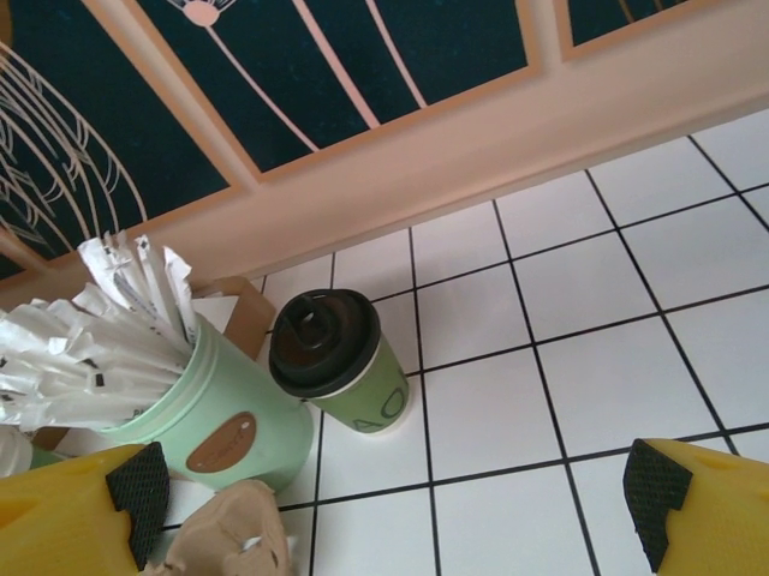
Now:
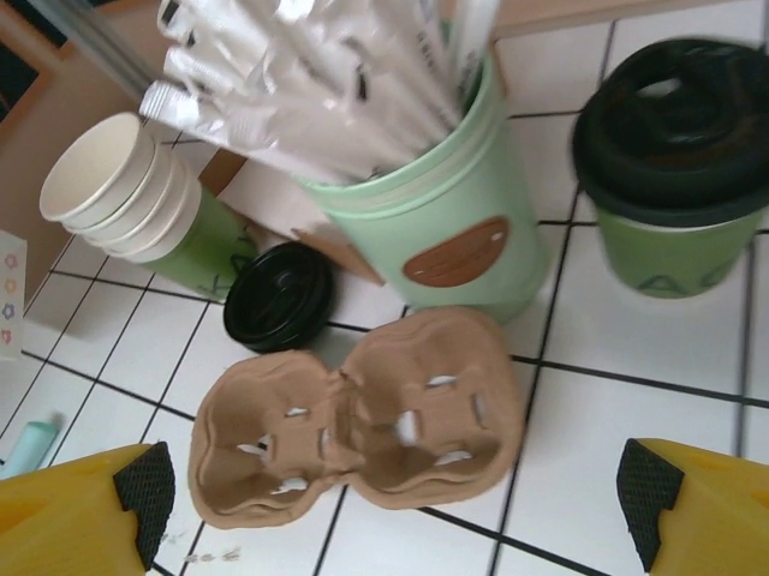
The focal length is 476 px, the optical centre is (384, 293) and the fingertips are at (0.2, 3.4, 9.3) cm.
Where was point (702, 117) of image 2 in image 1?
[320, 332]
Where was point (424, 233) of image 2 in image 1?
[189, 438]
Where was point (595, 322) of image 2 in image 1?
[345, 461]
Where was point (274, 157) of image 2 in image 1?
[68, 423]
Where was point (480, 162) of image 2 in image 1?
[209, 384]
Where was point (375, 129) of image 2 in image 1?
[121, 394]
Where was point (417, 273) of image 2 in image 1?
[198, 465]
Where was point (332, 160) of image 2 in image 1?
[104, 415]
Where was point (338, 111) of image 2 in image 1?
[89, 393]
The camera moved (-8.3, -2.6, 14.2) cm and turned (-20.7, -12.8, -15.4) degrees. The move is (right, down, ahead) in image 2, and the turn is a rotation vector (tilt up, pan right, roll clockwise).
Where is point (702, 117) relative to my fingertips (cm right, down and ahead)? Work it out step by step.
In image 1: (320, 332)
Lens distortion: small
With the camera's turn undone = (320, 332) rotated by (20.7, 12.8, 15.4) degrees = (442, 153)
Shift in x = 442 - 702 = -260 px
Pixels from centre = 442 - 384 = 58 px
Depth = (focal length * move right - pixels from centre * move ahead) / shift = (476 * (-8.3) - 58 * 14.2) / (-260) = (-3950.8 - 823.6) / (-260) = -4774.4 / (-260) = 18.4 cm
Right of the camera ~ 12.5 cm
Down from the camera ~ -6.9 cm
From the fingertips = (right, down, depth) - fingertips = (12.5, -6.9, 18.4) - (0.2, 3.4, 9.3) = (12.3, -10.3, 9.1) cm
Between the fingers? no
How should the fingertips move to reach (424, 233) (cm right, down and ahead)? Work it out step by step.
In image 1: (189, 438)
Lens distortion: small
With the camera's turn undone = (189, 438) rotated by (20.7, 12.8, 15.4) degrees = (301, 222)
Shift in x = 301 - 424 = -123 px
Pixels from centre = 301 - 384 = -83 px
Depth = (focal length * move right - pixels from centre * move ahead) / shift = (476 * (-8.3) - (-83) * 14.2) / (-123) = (-3950.8 - (-1178.6)) / (-123) = -2772.2 / (-123) = 22.5 cm
Right of the camera = (x - centre x) * depth / focal length = (424 - 384) * 22.5 / 476 = 1.9 cm
Down from the camera = (y - centre y) * depth / focal length = (233 - 293) * 22.5 / 476 = -2.8 cm
From the fingertips = (right, down, depth) - fingertips = (1.9, -2.8, 22.5) - (0.2, 3.4, 9.3) = (1.7, -6.2, 13.2) cm
Between the fingers? no
